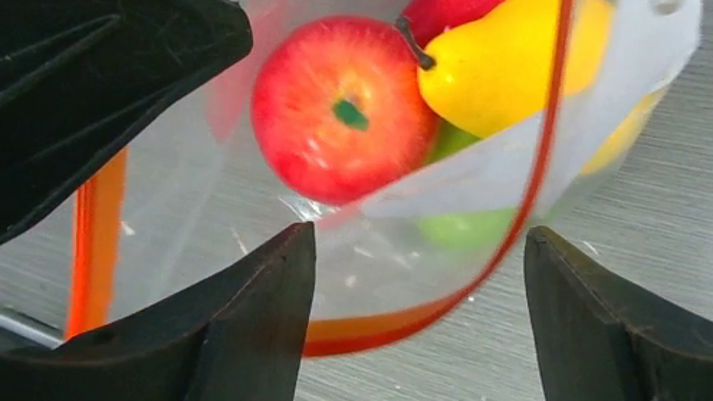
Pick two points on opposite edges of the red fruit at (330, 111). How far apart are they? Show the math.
Real span ≈ 6.6 cm
Endpoints: (260, 147), (415, 69)
Span in the image = sqrt((415 - 260)^2 + (147 - 69)^2) = 174 px
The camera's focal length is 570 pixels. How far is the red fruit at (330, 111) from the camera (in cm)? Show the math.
Distance from the camera = focal length * real span / span in the image = 570 * 6.6 / 174 = 21.6 cm
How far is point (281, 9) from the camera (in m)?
0.37
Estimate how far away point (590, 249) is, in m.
0.31
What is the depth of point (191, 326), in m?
0.08
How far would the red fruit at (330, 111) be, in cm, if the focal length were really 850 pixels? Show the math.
Distance from the camera = focal length * real span / span in the image = 850 * 6.6 / 174 = 32.2 cm
